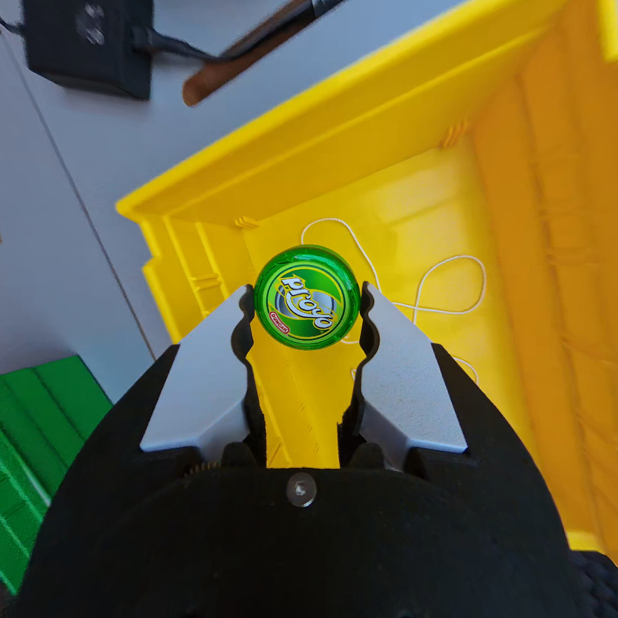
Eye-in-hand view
[INFO] the green yoyo at pixel [307, 297] depth (from camera): 13 cm
[INFO] the surface at [423, 114] depth value: 13 cm
[INFO] the surface at [417, 417] depth (from camera): 7 cm
